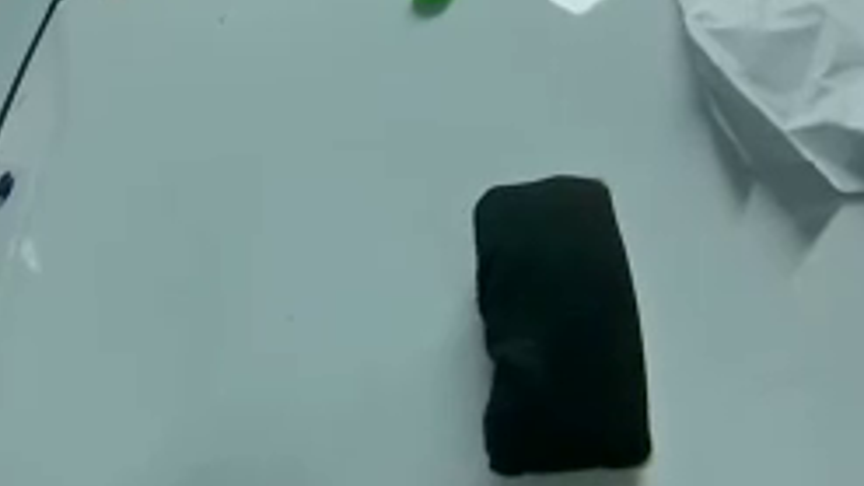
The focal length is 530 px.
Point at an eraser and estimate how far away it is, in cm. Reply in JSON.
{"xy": [561, 326], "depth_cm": 17.4}
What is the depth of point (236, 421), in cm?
27.5
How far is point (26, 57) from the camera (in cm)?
63.1
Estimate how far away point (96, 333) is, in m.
0.353
